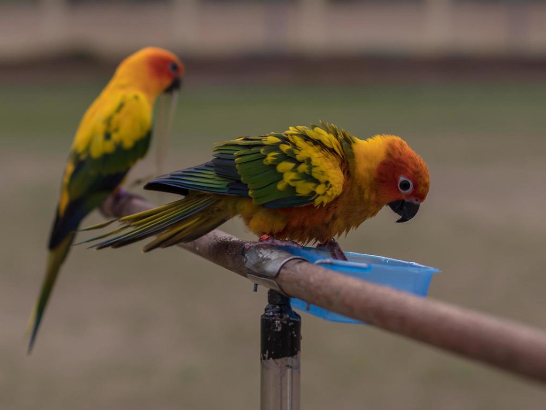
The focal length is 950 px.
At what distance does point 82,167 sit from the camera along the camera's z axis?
2474 mm

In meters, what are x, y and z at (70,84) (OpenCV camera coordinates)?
(-3.31, -1.97, 15.79)

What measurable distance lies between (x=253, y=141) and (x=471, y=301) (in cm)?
409

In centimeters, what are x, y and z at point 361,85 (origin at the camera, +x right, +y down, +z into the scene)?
(147, -199, 1579)

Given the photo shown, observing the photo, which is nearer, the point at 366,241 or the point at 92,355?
the point at 92,355

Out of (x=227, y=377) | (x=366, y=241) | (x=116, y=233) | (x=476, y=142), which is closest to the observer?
(x=116, y=233)

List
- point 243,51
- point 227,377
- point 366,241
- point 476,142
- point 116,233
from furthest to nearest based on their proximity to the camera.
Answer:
point 243,51 > point 476,142 > point 366,241 > point 227,377 > point 116,233

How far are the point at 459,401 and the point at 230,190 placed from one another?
318 centimetres

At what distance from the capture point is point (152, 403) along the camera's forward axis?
171 inches

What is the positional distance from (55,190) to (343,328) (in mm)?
3947

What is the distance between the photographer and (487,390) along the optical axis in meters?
4.40

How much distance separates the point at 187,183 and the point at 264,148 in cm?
12

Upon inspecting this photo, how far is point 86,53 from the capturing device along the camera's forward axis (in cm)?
1700

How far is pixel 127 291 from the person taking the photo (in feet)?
19.0

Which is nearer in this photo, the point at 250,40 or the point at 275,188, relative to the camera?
the point at 275,188

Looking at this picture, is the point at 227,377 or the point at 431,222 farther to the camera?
the point at 431,222

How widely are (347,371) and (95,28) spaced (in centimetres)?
1385

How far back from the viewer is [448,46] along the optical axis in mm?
17356

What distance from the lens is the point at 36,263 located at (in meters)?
6.34

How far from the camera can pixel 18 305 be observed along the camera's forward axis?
549cm

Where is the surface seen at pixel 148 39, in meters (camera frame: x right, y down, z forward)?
(-2.25, -3.01, 17.44)

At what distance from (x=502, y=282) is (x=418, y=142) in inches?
180

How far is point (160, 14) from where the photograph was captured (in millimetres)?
17424
